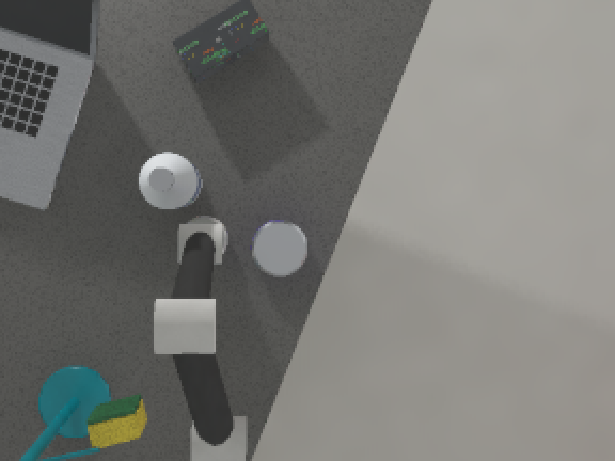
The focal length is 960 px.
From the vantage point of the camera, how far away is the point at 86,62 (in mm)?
1442

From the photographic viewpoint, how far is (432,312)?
90.40 inches

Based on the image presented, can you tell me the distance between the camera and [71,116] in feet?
4.735

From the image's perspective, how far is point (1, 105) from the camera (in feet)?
4.706

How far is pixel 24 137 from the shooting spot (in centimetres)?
143.9

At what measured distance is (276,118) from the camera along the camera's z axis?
147.7 cm

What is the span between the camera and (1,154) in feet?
4.717

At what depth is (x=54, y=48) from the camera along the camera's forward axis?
143.7cm

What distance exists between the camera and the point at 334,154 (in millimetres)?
1486
